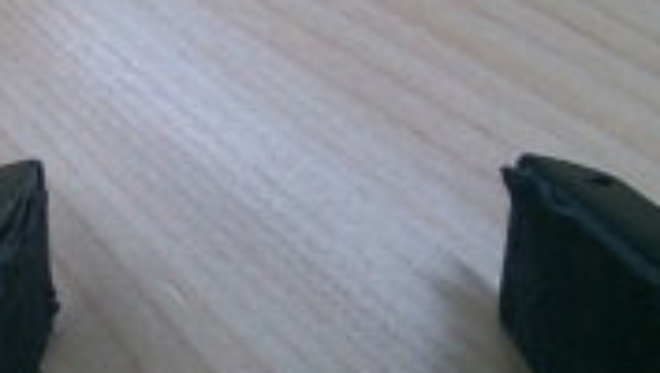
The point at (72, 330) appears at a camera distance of 10.4 cm.
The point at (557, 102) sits 13.2 cm from the camera.
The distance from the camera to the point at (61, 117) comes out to 11.9 cm.
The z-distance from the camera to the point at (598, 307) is 7.8 cm.
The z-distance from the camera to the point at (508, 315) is 11.0 cm.
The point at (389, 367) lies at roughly 10.7 cm from the camera.
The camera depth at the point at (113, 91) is 12.3 cm.
